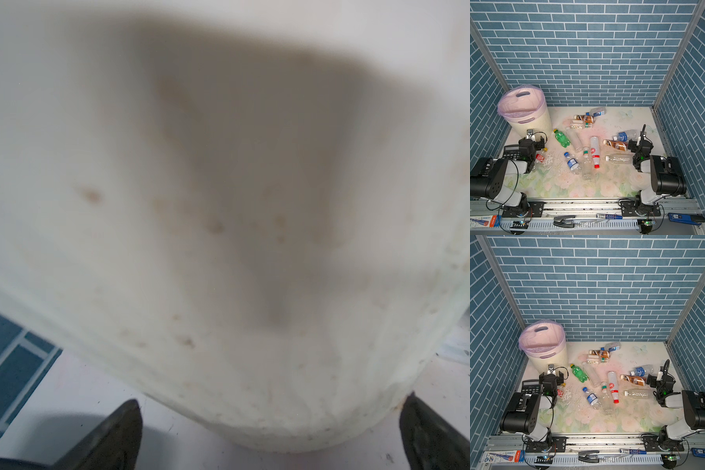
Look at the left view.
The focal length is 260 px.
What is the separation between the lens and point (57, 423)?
0.21 meters

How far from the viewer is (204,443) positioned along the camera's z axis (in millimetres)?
164

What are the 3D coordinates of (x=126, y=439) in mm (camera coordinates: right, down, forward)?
(-34, 60, 84)

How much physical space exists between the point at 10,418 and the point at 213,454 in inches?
9.36

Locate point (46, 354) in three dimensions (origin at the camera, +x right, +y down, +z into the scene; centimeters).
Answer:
(-20.5, 12.4, 31.2)

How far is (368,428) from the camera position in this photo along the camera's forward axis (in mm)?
139

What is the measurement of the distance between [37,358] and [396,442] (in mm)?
347

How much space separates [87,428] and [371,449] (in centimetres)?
19.6

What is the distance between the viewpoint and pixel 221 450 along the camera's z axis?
158 mm

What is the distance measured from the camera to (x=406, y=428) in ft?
0.26

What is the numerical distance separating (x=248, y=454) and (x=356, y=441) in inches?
2.57

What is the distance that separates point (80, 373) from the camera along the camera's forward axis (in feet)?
0.79

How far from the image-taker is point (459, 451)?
5.5 centimetres

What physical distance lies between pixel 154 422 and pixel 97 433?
0.416 feet

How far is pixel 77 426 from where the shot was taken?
0.20 meters

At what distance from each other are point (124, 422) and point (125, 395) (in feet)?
0.48

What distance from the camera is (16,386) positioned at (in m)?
0.28

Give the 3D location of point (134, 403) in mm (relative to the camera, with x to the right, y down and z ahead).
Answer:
(-36, 57, 97)
